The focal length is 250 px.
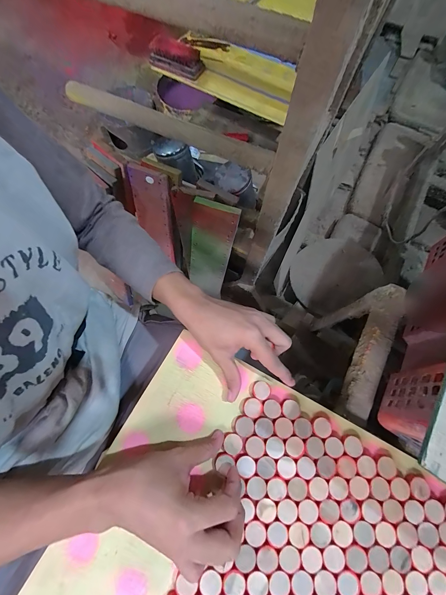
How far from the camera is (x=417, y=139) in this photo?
1.225m

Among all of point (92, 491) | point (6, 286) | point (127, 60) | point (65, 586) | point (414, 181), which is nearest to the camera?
point (6, 286)

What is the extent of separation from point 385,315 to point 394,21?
7.120 feet

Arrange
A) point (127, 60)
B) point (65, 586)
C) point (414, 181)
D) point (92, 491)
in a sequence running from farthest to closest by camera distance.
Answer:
point (127, 60)
point (414, 181)
point (65, 586)
point (92, 491)

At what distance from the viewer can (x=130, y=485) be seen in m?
0.229

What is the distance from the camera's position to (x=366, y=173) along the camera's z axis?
1188 millimetres

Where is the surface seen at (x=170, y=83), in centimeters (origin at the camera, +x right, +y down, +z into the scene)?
(-20.1, -82.0, 97.1)

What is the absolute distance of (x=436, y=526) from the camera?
0.269 metres

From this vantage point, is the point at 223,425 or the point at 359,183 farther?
the point at 359,183

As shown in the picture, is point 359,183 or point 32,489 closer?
point 32,489

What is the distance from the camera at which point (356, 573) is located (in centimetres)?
25.4

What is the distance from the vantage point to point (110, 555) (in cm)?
26.4

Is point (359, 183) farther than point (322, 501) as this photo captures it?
Yes

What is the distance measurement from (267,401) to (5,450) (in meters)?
0.330

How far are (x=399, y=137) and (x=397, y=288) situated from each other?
1.323 metres

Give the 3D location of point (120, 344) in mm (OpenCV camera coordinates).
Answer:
(-180, 82, 445)

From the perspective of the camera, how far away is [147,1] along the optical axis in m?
0.264

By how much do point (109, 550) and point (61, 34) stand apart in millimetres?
2305

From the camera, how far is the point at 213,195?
48.6cm

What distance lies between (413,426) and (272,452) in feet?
0.481

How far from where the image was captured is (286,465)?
28.5cm

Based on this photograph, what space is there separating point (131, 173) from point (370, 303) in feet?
1.726

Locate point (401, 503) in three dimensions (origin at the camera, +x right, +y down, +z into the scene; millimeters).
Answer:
(193, 223, 274)
